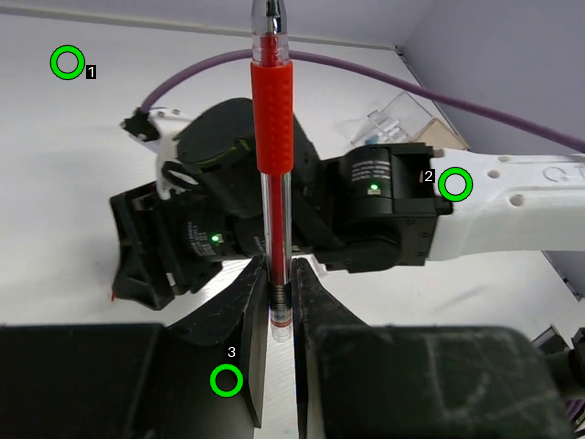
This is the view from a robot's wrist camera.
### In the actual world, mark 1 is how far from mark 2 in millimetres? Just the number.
523

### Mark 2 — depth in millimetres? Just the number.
212

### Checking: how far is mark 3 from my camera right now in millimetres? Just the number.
64

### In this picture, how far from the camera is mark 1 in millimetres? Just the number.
479

